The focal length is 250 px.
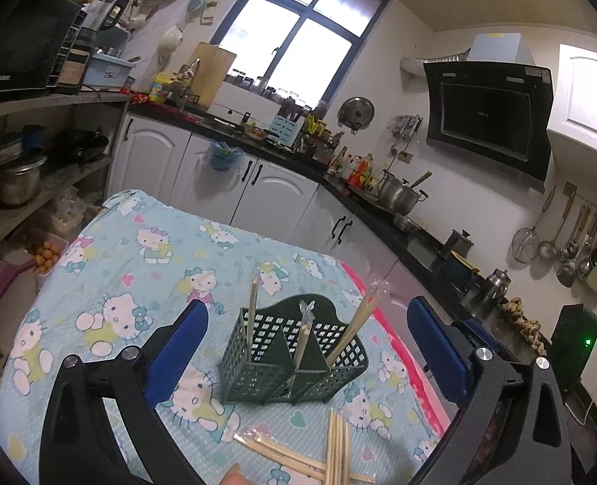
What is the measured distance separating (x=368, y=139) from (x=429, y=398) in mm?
1978

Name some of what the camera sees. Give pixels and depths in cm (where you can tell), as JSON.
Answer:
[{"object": "blue Hello Kitty cloth", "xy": [137, 261], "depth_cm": 39.7}, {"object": "dark green mesh utensil caddy", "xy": [292, 364]}]

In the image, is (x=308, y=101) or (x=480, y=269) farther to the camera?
(x=308, y=101)

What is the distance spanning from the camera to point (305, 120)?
5.735ft

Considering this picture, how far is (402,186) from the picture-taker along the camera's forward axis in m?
1.176

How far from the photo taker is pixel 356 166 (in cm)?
167.6

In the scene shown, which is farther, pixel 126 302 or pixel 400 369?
pixel 400 369

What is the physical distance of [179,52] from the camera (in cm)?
122.1

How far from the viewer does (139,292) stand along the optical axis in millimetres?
342

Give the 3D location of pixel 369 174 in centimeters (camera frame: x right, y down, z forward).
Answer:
(52.4, -50.5, 171.8)

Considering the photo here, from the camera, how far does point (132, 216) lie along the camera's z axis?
1.598 feet

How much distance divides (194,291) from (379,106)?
2.075m

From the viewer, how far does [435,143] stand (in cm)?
139.7

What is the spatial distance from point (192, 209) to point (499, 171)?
1.758 metres

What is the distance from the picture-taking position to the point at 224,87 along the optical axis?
149.0 cm

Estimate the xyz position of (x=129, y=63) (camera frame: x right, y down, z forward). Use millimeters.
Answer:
(-823, -849, 721)

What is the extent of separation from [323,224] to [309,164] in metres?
0.598

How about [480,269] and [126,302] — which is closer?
[126,302]
